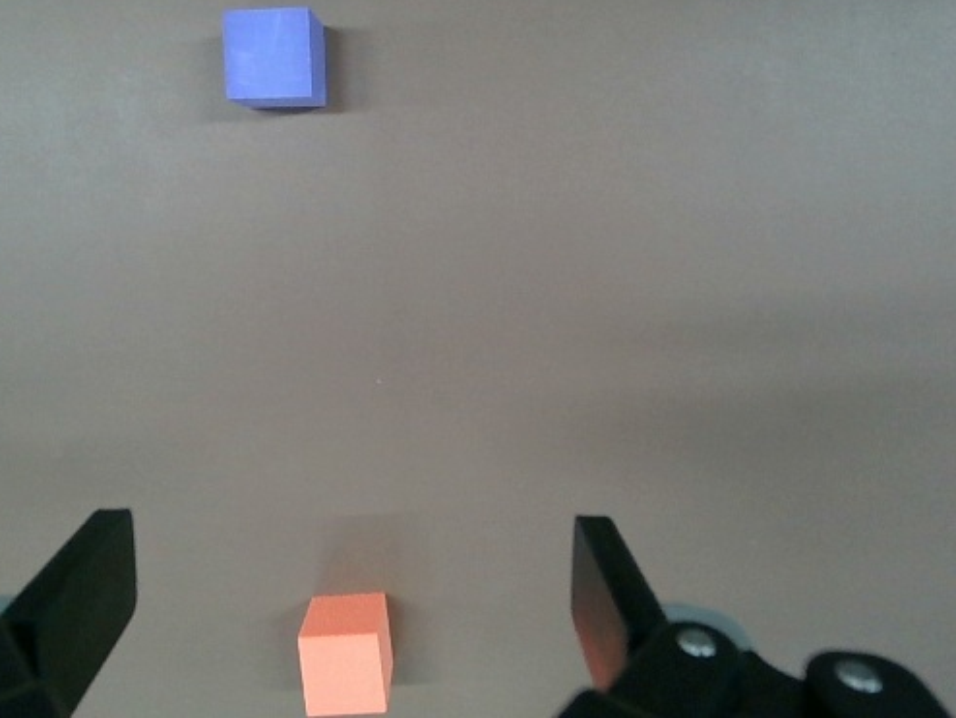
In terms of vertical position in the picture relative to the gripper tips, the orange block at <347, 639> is further down.
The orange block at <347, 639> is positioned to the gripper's left.
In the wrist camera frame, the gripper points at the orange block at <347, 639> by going down.
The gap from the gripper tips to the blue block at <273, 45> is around 40.2 centimeters.
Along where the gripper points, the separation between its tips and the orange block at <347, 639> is 35.9 centimeters.
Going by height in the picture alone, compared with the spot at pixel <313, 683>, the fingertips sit higher.
